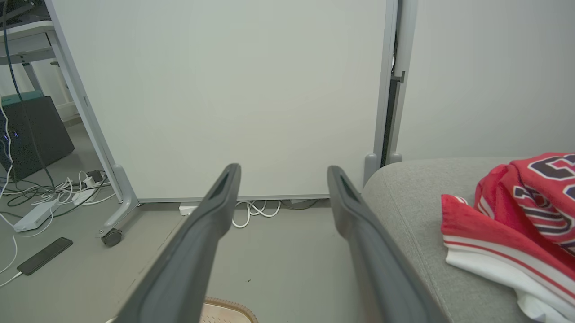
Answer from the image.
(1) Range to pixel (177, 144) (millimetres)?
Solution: 793 millimetres
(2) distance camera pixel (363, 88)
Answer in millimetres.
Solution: 657 millimetres
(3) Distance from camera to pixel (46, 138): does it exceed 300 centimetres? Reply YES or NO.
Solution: NO
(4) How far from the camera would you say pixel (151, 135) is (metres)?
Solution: 0.785 metres
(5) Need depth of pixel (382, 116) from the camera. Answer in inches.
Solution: 27.2 inches
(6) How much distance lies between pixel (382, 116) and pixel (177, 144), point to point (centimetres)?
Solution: 71.0 centimetres
